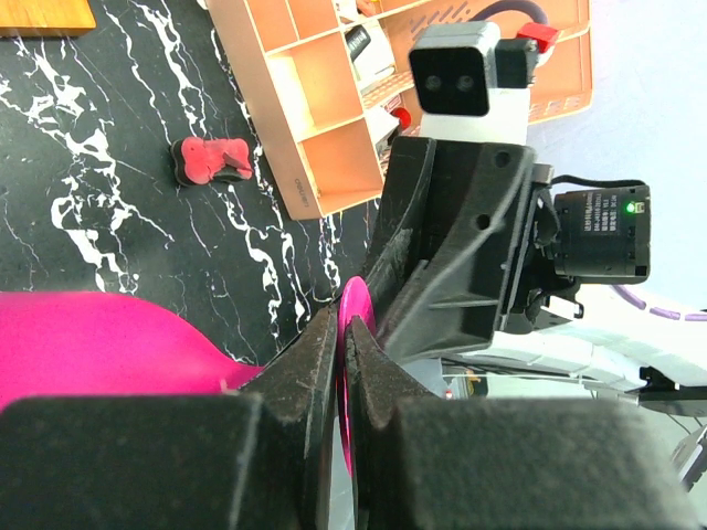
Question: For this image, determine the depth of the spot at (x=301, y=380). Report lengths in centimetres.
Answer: 8.6

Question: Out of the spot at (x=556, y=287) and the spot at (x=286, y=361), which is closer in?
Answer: spot at (x=286, y=361)

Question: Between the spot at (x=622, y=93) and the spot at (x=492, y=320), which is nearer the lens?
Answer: spot at (x=492, y=320)

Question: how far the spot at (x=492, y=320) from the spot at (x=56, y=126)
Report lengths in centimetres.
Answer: 29.1

